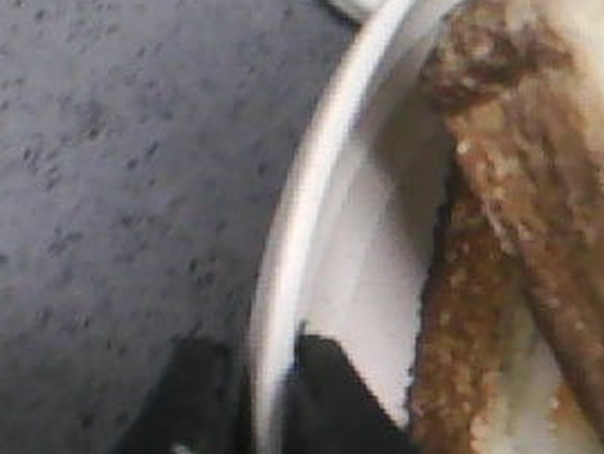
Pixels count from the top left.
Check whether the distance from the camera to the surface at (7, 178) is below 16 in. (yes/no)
Yes.
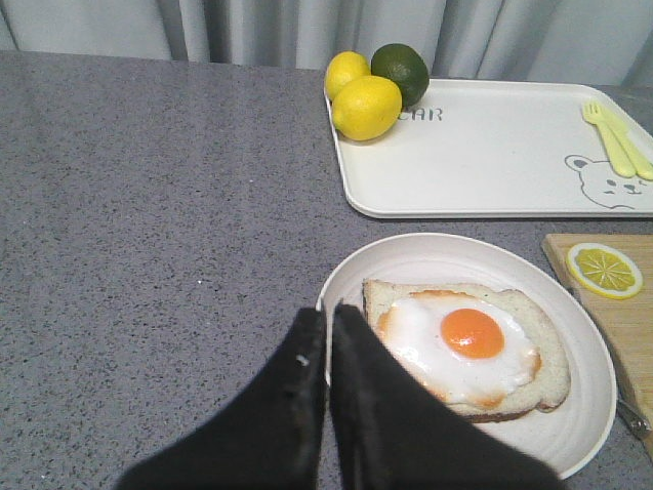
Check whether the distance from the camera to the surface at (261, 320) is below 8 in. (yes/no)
No.
